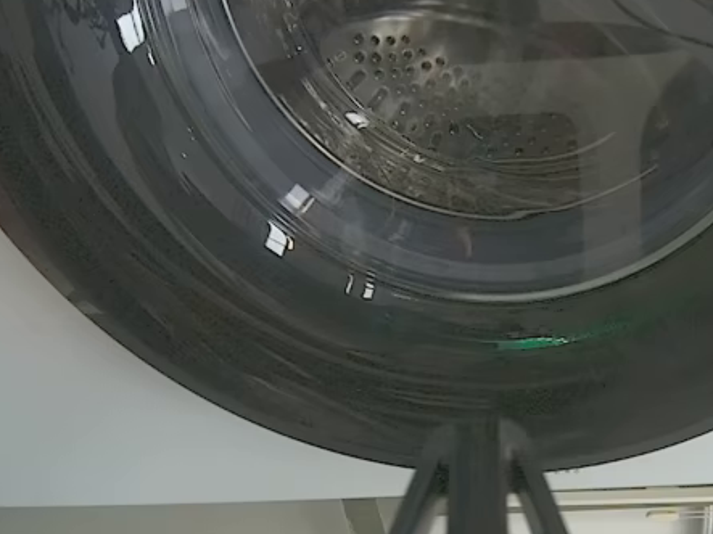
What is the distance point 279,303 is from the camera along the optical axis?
16.95 inches

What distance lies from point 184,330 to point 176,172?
0.077 m

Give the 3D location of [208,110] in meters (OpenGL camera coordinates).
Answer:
(-0.071, 0.077, -0.414)

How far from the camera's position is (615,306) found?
0.395 meters

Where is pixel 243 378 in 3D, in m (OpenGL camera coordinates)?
(-0.057, -0.059, -0.418)

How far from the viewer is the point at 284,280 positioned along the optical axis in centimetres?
42.9

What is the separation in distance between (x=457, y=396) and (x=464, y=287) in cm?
6.0

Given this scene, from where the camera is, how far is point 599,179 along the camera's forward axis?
0.386 metres

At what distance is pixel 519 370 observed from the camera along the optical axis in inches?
16.40

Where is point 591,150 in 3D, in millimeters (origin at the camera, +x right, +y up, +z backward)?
(117, 59, -384)

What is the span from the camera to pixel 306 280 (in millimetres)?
429

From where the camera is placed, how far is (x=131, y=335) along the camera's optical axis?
1.337 ft

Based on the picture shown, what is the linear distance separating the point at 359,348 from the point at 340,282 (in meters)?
0.038

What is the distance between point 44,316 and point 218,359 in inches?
4.33

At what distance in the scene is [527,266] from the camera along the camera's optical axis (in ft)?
1.342

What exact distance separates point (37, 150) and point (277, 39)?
0.120 m

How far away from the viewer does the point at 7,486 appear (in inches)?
20.35
